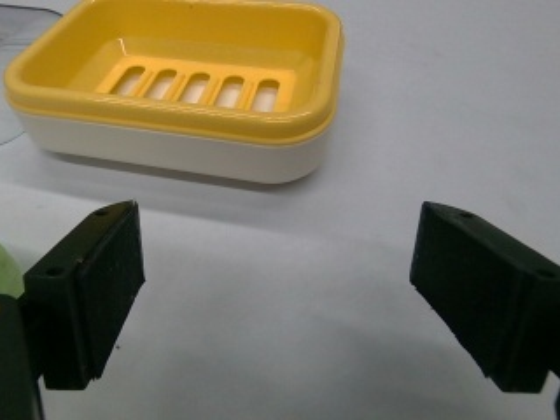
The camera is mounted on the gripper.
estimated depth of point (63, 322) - 6.0 cm.
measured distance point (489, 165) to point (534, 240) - 3.8 cm.
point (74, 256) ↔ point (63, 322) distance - 1.2 cm.
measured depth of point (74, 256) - 6.4 cm.
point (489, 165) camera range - 16.9 cm.
